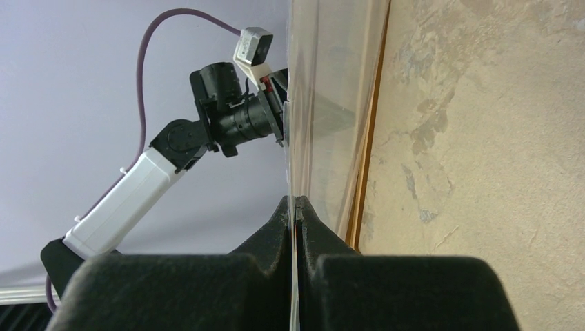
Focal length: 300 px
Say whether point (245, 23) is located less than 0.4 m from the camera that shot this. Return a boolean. false
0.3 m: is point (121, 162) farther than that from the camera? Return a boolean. true
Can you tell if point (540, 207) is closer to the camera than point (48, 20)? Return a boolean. true
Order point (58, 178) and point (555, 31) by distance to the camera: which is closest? point (555, 31)
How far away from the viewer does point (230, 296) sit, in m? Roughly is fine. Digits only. 0.03
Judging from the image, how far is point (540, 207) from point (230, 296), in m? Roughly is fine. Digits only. 0.18
